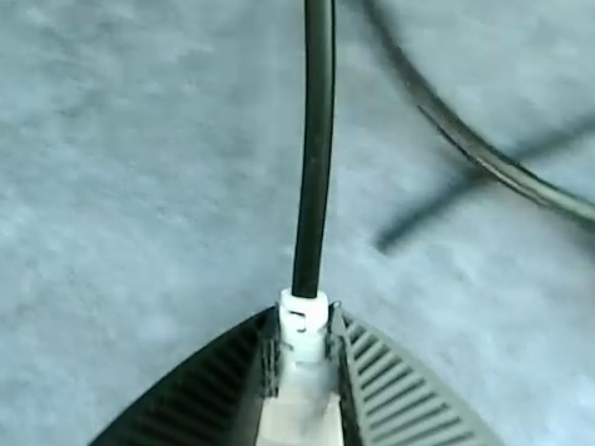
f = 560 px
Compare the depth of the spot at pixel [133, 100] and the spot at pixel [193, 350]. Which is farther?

spot at pixel [193, 350]

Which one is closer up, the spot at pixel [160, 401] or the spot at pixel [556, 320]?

spot at pixel [160, 401]

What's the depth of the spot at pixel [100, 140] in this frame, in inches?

5.1

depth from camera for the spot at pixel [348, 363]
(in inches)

4.3

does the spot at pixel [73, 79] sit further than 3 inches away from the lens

yes

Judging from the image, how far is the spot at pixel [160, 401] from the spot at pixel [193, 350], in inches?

2.2

